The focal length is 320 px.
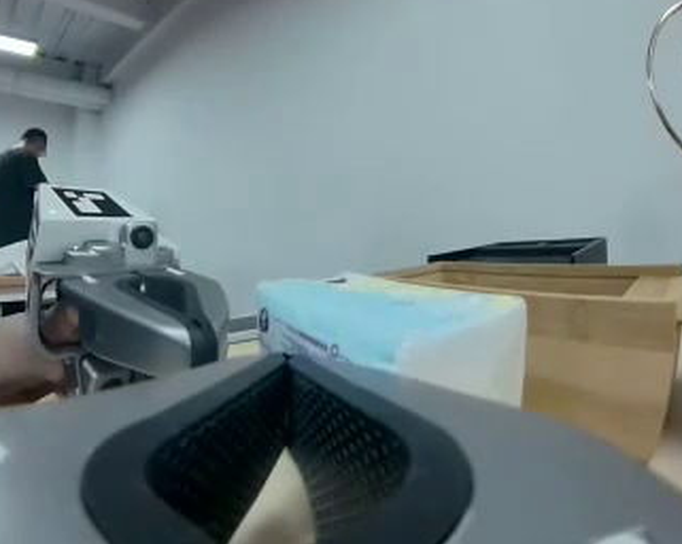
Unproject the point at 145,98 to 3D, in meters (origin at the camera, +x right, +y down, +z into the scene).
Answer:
(-1.778, -1.549, 2.295)

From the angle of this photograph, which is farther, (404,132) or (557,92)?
(404,132)

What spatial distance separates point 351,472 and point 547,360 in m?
0.14

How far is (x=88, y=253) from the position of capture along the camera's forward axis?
0.19m

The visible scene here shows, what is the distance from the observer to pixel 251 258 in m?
1.83

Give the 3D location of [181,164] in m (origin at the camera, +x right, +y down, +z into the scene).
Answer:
(-1.178, -0.773, 2.087)

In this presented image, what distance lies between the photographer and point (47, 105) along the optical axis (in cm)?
264.5

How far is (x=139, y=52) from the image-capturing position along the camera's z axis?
2.25m

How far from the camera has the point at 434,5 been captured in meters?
1.09

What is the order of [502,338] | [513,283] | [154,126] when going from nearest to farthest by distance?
1. [502,338]
2. [513,283]
3. [154,126]

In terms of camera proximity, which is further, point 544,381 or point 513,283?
point 513,283

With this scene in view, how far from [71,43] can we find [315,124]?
11.487ft

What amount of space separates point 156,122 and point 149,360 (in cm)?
286.0

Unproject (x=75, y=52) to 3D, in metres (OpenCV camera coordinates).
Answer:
(-3.124, -2.514, 2.402)

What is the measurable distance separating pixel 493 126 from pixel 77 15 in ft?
12.74

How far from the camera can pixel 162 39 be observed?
6.857ft

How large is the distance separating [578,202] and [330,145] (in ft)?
3.51

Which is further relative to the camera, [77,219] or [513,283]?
[513,283]

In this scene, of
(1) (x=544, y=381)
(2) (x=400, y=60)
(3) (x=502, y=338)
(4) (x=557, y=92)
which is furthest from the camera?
(2) (x=400, y=60)

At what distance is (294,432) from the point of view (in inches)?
4.40

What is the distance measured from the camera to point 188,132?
2.01 meters

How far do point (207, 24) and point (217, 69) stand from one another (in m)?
0.48

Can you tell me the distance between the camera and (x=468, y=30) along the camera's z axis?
3.480ft
